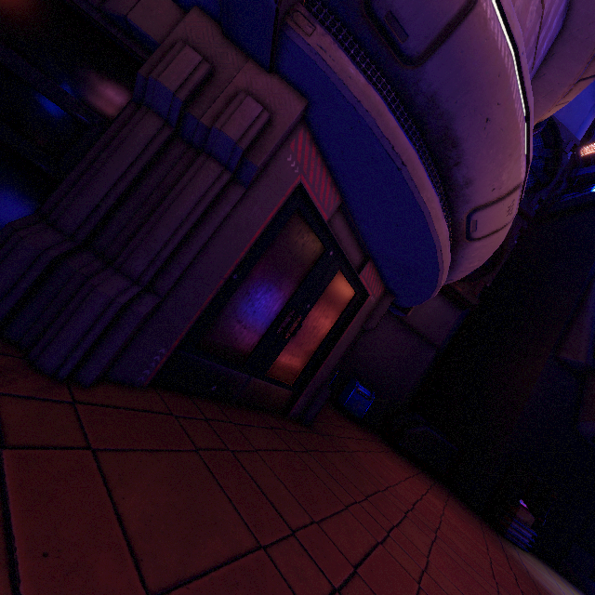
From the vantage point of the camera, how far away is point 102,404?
2.22 metres

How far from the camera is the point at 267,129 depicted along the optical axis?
2.50 metres

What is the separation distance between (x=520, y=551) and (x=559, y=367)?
581cm

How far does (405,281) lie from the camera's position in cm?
475

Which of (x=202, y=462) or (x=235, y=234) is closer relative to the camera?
(x=202, y=462)

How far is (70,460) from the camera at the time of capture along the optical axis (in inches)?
63.4

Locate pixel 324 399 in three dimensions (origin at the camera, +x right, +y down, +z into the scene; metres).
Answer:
(0.51, 1.89, 5.53)

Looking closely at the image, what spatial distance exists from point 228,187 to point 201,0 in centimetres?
140

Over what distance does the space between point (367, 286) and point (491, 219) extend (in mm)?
2093

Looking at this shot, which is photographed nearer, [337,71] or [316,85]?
[337,71]

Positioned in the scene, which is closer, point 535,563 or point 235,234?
point 235,234

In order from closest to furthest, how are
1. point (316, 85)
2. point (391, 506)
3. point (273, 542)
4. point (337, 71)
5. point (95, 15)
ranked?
point (273, 542) < point (337, 71) < point (316, 85) < point (95, 15) < point (391, 506)

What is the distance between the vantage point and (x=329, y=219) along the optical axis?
3.79m

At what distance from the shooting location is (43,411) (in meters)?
1.80

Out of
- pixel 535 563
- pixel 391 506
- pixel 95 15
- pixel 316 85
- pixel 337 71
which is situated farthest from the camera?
pixel 535 563

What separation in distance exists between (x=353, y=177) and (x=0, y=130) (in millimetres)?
3187

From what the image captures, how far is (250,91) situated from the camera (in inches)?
97.5

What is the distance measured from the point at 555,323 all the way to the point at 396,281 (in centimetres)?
956

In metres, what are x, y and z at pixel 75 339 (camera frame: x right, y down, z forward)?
(-1.60, 0.30, 2.14)

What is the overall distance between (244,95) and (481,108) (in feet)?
6.49

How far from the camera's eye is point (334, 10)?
2260mm

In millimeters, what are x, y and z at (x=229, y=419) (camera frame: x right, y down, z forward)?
(-796, 1424, 3465)

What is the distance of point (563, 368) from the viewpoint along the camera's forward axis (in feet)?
33.7
